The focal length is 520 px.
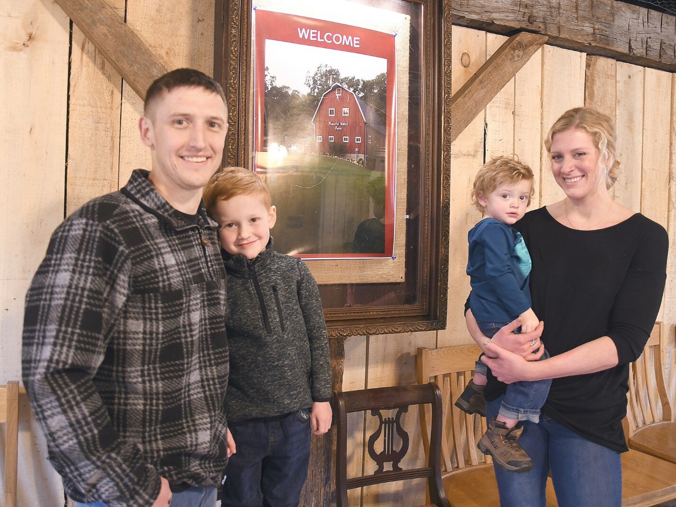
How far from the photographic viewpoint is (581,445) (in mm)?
1227

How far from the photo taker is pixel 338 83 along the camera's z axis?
154 cm

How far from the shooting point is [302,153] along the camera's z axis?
1.50m

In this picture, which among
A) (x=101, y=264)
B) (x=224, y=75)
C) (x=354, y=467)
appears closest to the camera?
(x=101, y=264)

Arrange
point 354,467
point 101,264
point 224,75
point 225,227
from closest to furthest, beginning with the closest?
1. point 101,264
2. point 225,227
3. point 224,75
4. point 354,467

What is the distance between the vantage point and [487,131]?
198 cm

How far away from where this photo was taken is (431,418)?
1851 mm

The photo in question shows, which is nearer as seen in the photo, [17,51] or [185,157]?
[185,157]

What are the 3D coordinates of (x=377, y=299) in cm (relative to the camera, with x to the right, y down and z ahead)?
(12, 14, 161)

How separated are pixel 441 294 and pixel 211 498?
3.00 feet

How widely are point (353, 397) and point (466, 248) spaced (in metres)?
0.74

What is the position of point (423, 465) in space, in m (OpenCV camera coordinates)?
(0.32, 0.78, 1.93)

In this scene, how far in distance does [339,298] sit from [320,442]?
0.49 metres

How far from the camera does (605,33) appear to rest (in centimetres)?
218

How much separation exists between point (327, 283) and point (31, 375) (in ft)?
2.88

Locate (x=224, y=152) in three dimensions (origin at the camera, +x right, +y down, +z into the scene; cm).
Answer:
(-30, -27, 138)

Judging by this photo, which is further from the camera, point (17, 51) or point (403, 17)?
point (403, 17)

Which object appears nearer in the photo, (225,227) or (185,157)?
(185,157)

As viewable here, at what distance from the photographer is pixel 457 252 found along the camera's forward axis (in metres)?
1.95

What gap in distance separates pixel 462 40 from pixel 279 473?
1.60m

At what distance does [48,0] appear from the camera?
1.34 m

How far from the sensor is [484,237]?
4.29 feet

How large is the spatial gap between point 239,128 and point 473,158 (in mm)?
959
